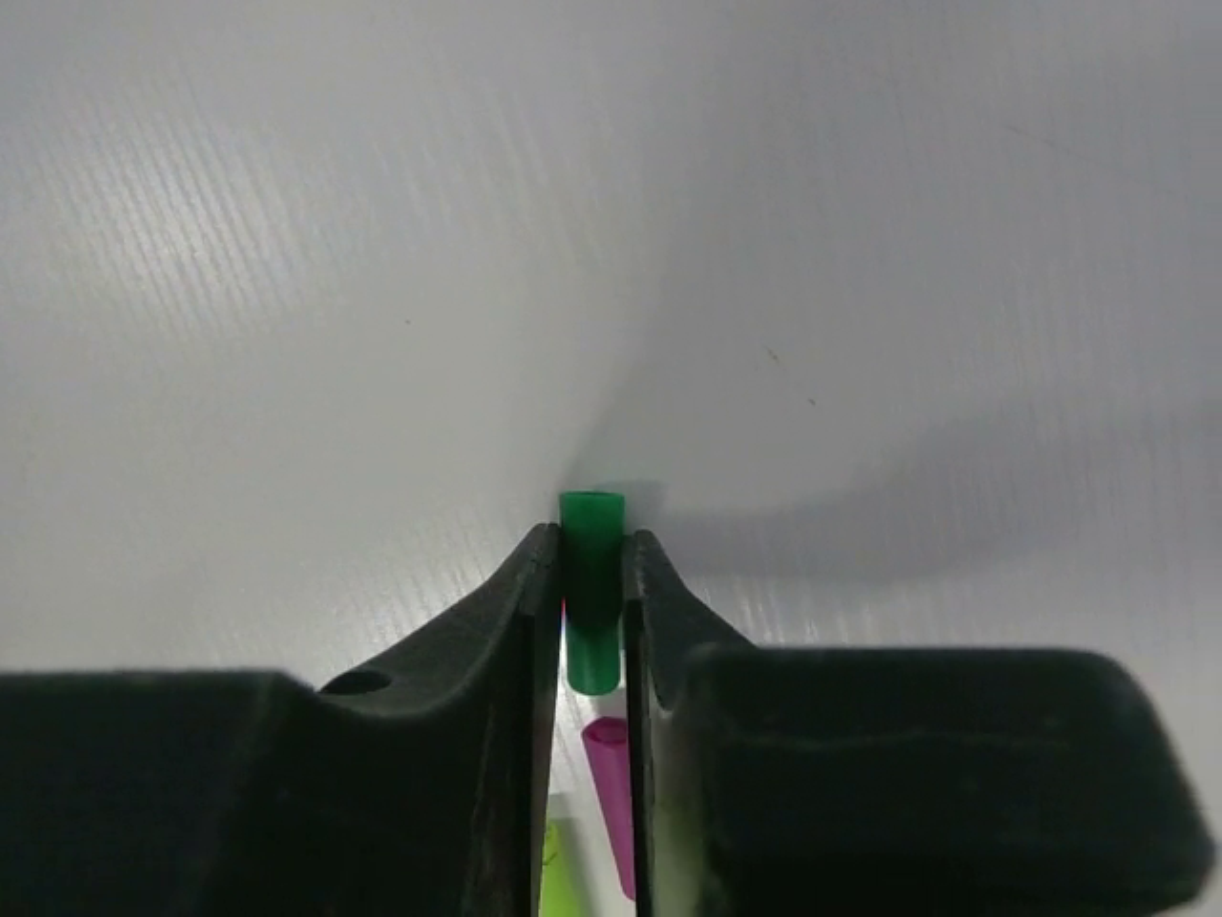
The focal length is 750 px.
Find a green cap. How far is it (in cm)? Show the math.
Position in the image: (592, 516)
Endpoints: (592, 491), (592, 694)
Size in pixels = 694 - 491 = 203 px
Physical size ≈ 4.0 cm
Distance from the camera = focal length · physical size / size in pixels = 750 · 4.0 / 203 = 14.8 cm
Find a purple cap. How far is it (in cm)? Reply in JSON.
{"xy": [604, 740], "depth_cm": 15.5}
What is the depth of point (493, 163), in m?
0.134
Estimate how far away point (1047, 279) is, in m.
0.129
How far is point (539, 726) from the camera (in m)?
0.106
